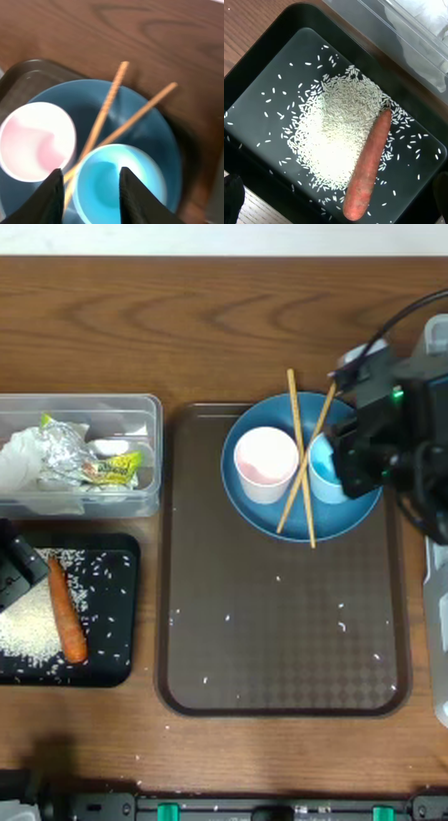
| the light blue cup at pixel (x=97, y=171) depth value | 24.5 cm. |
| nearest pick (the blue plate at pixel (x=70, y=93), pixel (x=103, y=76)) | The blue plate at pixel (x=70, y=93). |
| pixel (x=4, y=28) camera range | 34.7 cm. |
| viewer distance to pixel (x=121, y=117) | 27.5 cm. |
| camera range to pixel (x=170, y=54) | 33.4 cm. |
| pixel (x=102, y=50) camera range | 33.4 cm. |
